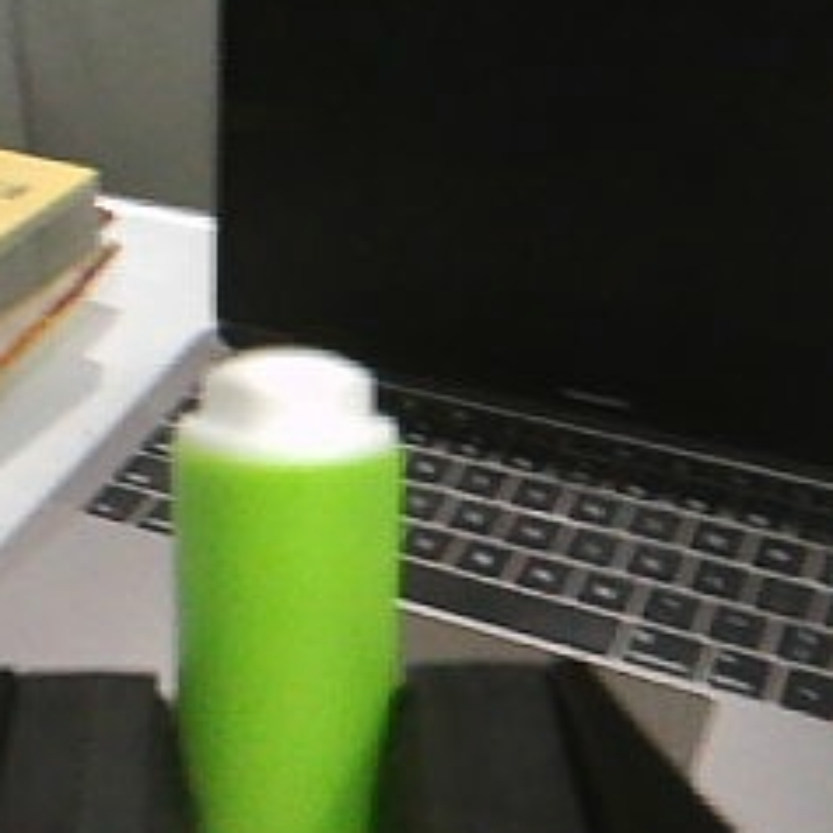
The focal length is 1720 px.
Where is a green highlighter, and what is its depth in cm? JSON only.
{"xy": [285, 460], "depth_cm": 10.1}
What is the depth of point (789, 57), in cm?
51.8
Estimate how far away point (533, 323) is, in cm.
58.6
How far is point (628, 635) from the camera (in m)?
0.493
